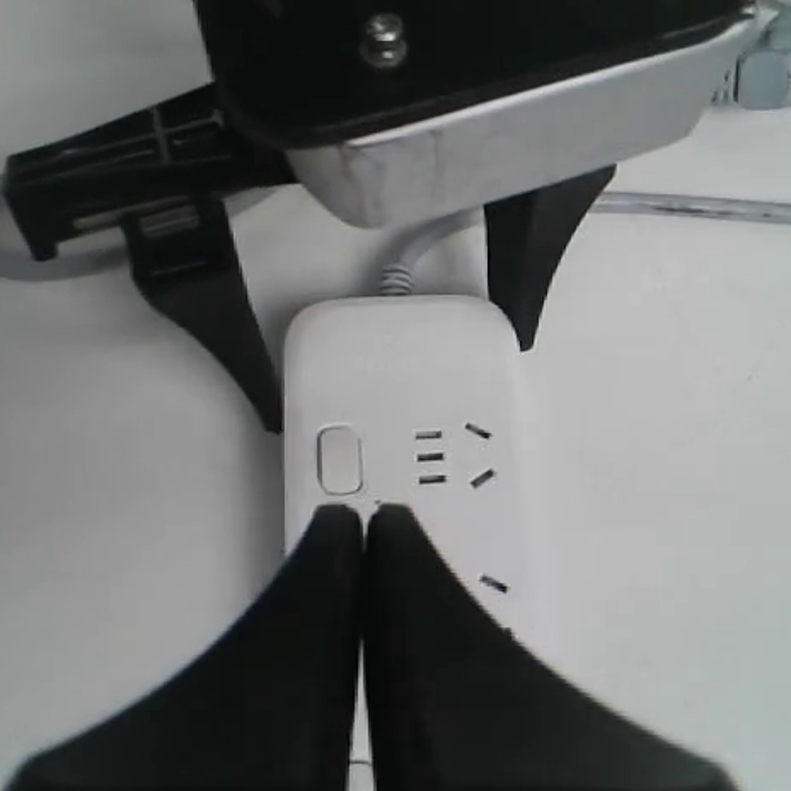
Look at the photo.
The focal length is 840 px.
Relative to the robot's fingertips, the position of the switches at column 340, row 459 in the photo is higher.
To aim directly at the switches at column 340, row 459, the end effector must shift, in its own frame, down.
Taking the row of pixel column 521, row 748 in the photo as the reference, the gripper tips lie above it.
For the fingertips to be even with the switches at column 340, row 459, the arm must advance 4.1 in.
